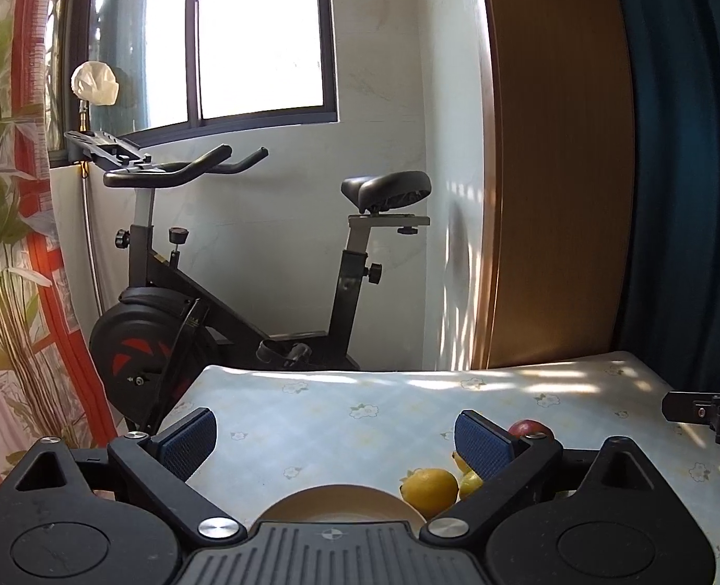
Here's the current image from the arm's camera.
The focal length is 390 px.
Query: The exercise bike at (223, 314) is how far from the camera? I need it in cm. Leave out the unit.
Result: 102.2
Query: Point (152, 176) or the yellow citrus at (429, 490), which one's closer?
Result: yellow citrus at (429, 490)
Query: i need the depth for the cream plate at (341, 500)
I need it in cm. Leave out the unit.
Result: 40.0
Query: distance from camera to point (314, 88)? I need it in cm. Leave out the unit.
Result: 123.6
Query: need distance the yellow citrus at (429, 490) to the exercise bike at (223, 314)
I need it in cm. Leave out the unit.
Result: 80.3
